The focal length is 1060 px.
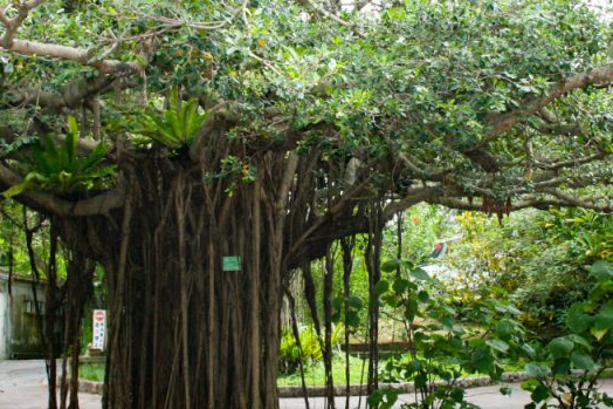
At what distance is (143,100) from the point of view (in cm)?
1166

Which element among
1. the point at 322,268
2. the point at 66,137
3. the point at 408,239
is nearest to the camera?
the point at 66,137

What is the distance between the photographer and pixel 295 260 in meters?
10.8

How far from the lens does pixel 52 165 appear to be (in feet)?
29.6

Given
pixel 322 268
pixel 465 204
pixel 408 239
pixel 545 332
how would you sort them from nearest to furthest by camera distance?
pixel 465 204 < pixel 322 268 < pixel 545 332 < pixel 408 239

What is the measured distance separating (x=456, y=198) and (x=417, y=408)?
250 centimetres

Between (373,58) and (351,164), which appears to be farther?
(351,164)

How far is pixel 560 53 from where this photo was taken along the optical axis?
818cm

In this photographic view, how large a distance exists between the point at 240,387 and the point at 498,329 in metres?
2.55

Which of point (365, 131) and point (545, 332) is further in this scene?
point (545, 332)

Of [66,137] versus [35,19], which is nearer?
[35,19]

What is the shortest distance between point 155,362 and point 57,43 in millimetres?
3803

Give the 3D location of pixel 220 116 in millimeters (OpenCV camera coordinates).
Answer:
(-765, -781, 9431)

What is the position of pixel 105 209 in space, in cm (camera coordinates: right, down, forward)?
(-188, 4, 996)

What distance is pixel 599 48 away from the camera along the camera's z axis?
8256 millimetres

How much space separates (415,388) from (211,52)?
14.5 feet

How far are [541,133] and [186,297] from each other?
12.0 ft

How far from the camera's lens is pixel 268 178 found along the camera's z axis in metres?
10.2

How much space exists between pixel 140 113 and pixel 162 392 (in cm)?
286

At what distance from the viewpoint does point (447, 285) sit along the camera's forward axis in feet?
77.8

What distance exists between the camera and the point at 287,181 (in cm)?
1029

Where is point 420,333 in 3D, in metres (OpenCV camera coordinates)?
(1.10, 1.24, 10.30)

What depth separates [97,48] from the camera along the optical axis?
7.56 metres
